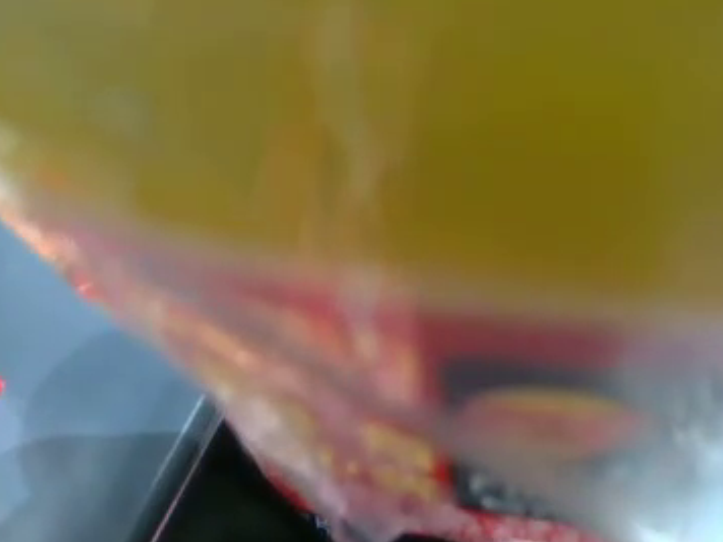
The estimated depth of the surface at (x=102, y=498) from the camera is 24.0 centimeters.
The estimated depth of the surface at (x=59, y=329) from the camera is 27.6 centimeters.
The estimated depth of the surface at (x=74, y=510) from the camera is 23.6 centimeters.
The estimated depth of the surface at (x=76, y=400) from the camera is 25.9 centimeters.
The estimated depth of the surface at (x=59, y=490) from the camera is 23.9 centimeters.
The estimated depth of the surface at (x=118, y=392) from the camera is 26.4 centimeters.
